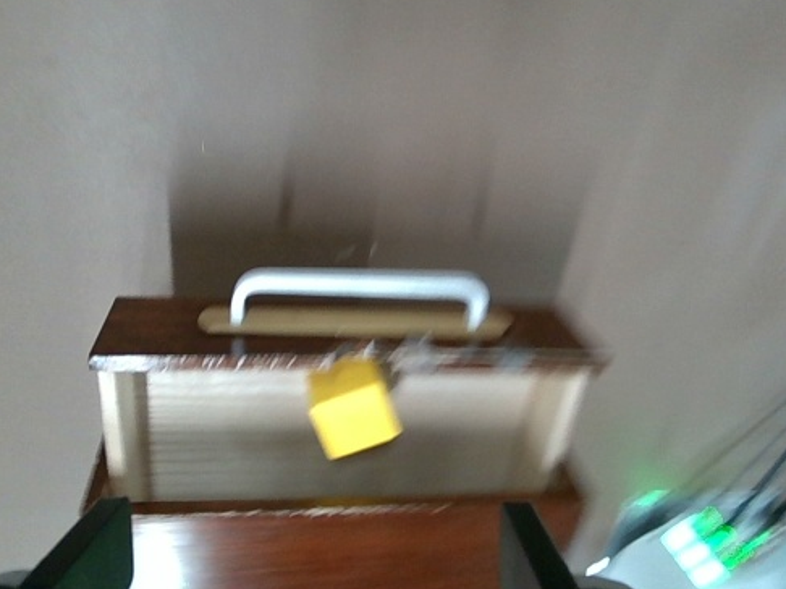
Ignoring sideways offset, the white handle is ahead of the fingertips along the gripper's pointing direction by 0.24 metres.
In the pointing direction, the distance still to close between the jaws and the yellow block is 0.25 metres.
